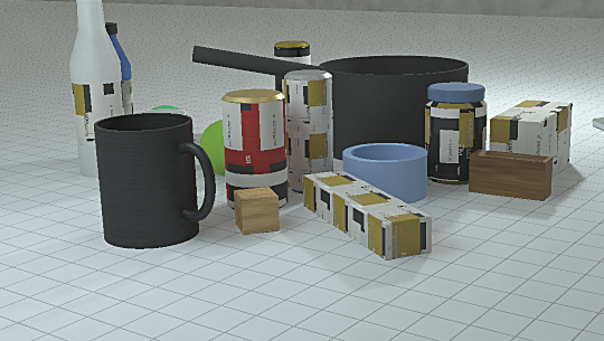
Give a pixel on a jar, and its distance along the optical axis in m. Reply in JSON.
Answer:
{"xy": [454, 130], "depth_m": 0.981}

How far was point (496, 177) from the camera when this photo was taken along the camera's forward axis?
37.46 inches

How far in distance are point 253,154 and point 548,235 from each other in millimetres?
305

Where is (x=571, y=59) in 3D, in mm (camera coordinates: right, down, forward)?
(637, -262, 2046)

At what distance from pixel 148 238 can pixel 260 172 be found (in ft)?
0.481

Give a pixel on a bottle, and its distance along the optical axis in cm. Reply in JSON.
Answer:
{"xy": [93, 75], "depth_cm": 105.0}

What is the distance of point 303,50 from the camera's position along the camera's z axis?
4.158 ft

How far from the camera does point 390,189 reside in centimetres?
92.5

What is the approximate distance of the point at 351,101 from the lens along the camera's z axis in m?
1.099

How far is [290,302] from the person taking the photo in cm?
68.3

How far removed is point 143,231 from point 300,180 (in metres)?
0.224

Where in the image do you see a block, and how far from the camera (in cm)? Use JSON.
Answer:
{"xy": [510, 174], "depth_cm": 94.2}

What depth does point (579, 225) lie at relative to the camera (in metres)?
0.847

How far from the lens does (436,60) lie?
4.043 feet

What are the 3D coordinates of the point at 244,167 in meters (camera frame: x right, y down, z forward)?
(-0.059, -0.003, 0.903)

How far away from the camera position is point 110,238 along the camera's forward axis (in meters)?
0.831
